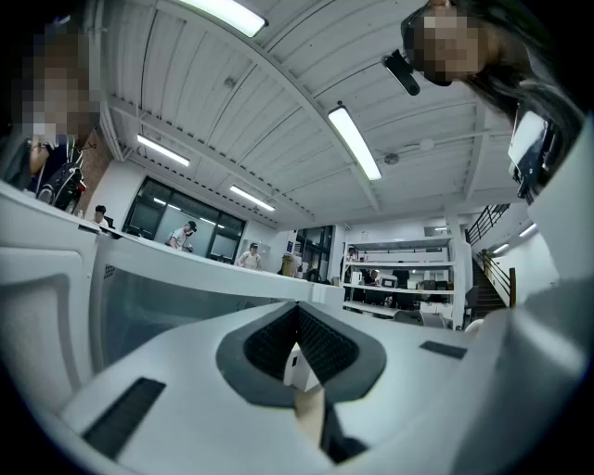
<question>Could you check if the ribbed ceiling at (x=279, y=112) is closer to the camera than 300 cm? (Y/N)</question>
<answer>Y.</answer>
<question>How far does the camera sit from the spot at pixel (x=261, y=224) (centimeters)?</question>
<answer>468.2 cm.</answer>
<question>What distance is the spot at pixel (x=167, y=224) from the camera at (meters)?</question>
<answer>2.921 m.</answer>
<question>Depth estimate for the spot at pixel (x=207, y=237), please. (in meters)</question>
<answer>3.783 m.</answer>
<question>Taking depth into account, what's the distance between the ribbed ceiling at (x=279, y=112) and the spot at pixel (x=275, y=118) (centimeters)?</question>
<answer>11.3 cm.</answer>
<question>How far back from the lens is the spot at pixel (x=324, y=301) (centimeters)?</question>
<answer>27.8 cm.</answer>
